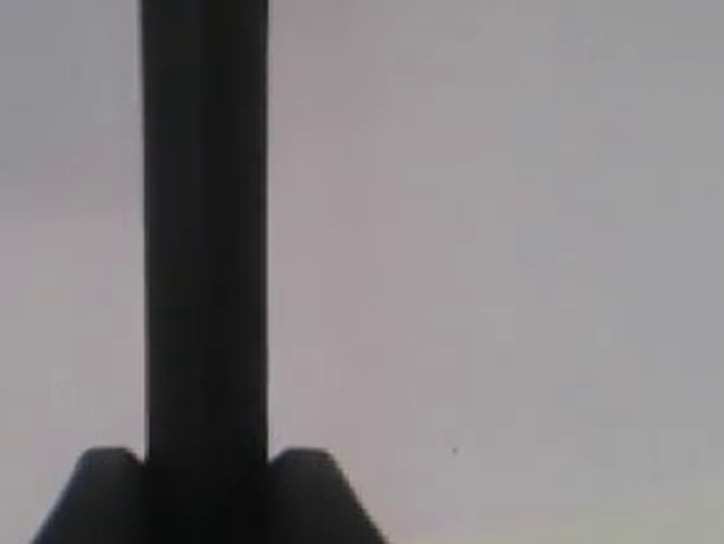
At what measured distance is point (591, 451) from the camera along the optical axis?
207 mm

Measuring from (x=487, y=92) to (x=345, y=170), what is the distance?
0.077ft

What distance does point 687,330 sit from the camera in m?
0.205

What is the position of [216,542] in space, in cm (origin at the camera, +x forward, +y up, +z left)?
(10.7, -2.3, 1.2)

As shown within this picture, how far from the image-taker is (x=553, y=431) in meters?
0.203

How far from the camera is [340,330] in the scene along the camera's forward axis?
0.611ft

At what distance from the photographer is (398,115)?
0.179 m

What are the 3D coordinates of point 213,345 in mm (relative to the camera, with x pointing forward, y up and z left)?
(105, -6, 13)

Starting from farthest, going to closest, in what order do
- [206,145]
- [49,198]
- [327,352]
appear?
[327,352]
[49,198]
[206,145]

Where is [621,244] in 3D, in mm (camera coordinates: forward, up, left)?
(197, 4, -39)

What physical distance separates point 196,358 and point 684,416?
124 mm

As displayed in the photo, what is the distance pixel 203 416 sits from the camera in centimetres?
10.6

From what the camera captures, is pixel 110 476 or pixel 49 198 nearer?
pixel 110 476

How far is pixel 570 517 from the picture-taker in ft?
0.687

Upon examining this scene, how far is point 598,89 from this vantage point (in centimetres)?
18.8

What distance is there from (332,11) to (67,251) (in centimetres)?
5.0

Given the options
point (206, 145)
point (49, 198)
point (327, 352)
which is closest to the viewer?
point (206, 145)

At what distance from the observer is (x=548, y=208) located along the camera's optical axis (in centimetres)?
19.1

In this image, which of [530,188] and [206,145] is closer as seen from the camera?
[206,145]

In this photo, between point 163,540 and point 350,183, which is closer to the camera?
point 163,540

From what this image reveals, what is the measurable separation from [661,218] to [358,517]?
0.110 metres

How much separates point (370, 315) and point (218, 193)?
86 millimetres
